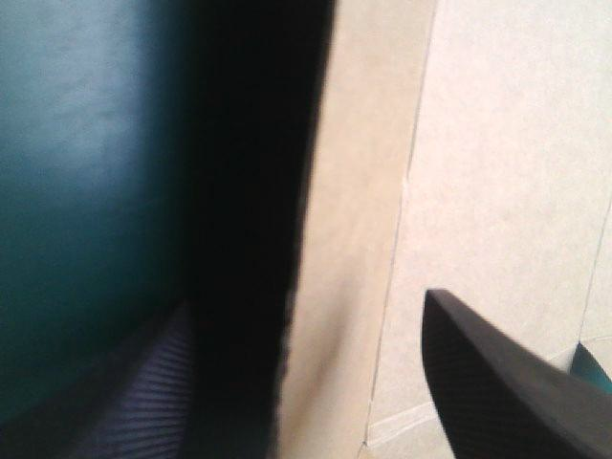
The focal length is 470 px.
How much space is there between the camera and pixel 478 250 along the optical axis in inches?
8.75

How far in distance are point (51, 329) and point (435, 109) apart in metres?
0.149

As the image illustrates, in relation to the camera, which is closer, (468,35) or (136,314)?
(136,314)

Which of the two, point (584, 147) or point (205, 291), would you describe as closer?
point (205, 291)

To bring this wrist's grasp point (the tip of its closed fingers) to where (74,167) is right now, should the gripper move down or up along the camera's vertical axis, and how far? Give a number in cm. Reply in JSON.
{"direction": "up", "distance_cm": 4.1}

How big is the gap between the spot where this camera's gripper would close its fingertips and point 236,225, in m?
0.040

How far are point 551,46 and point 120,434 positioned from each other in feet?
0.751

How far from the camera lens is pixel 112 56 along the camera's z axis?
11.7cm

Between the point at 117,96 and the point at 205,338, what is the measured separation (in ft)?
0.243

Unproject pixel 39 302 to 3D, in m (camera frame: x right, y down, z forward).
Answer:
(-0.064, 0.024, 0.117)

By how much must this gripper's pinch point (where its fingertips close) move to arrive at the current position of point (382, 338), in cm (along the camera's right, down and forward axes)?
(3.2, 2.4, 7.8)

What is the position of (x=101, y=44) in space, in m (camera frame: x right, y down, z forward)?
(-0.048, -0.038, 0.113)

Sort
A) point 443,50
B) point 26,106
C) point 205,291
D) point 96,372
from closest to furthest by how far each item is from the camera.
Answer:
point 96,372 → point 26,106 → point 205,291 → point 443,50

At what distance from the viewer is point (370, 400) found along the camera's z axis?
20.5cm

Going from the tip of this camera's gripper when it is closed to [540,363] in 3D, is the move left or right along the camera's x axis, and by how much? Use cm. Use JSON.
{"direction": "right", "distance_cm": 3.9}

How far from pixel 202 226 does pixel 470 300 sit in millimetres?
148

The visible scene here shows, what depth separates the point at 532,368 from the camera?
80 millimetres

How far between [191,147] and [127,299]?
45 mm

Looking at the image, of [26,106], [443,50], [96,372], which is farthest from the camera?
[443,50]

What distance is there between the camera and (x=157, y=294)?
13.4 centimetres

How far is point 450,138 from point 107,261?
0.454 ft

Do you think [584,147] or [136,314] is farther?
[584,147]

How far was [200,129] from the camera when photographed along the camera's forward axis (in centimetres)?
13.0

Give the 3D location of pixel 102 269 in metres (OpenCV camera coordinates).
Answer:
(-0.052, 0.017, 0.124)

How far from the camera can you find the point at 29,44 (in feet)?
0.352

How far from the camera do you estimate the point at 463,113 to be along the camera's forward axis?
195mm

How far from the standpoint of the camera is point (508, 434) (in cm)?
7.5
